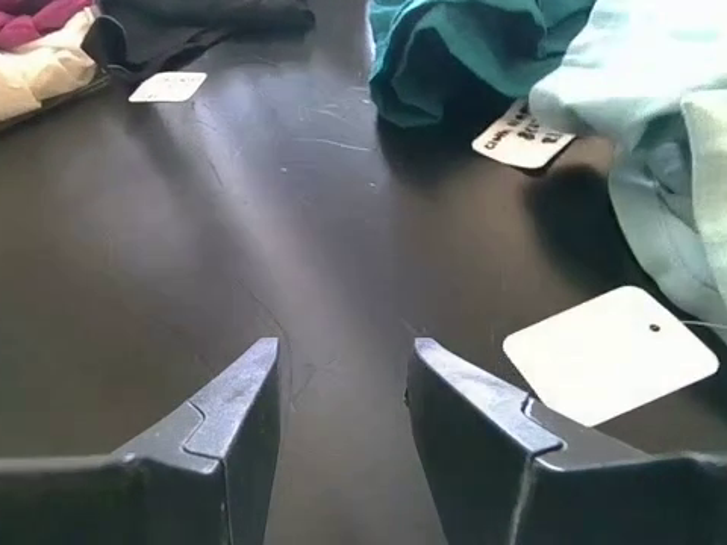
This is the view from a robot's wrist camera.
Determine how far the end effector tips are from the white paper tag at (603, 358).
Around 9.2 cm, I'd say.
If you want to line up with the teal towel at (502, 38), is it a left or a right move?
Right!
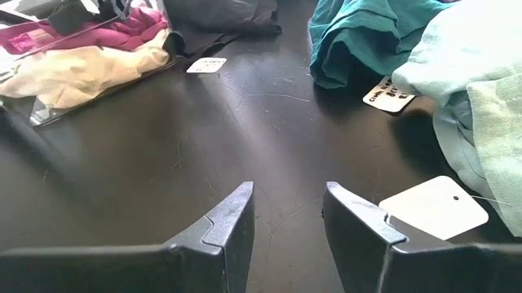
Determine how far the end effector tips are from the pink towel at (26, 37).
Around 40.2 cm, I'd say.
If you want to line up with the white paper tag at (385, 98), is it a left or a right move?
Right!
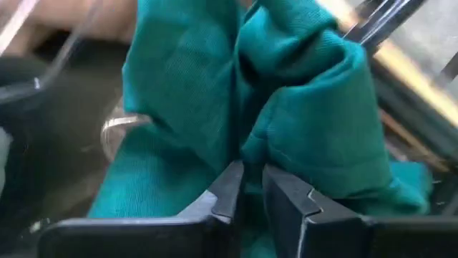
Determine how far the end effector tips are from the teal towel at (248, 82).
Around 4.2 cm, I'd say.
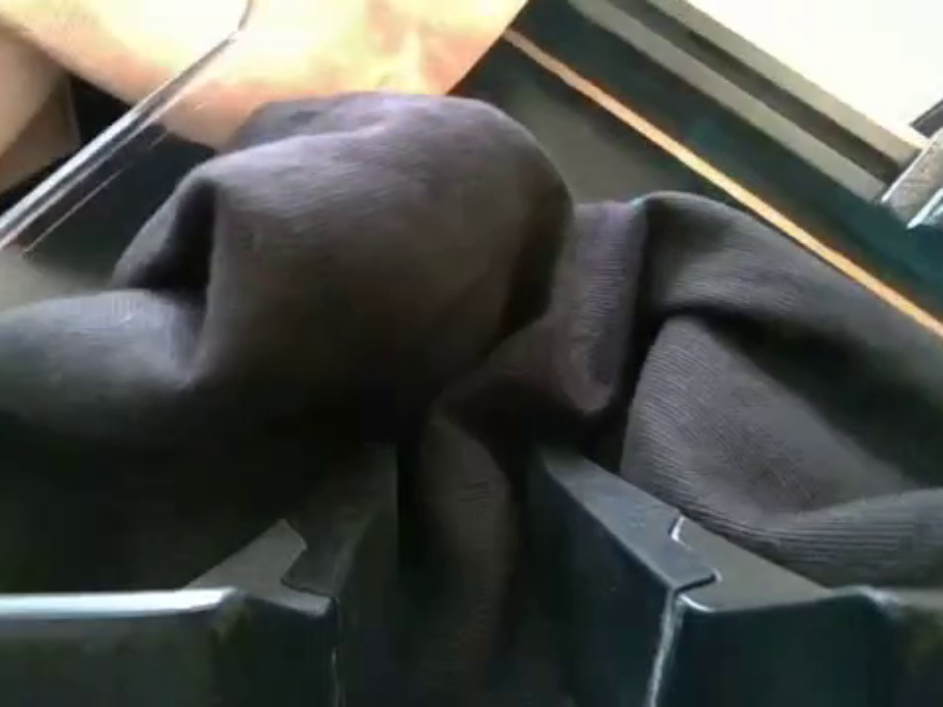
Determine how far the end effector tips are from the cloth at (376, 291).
Around 3.7 cm, I'd say.
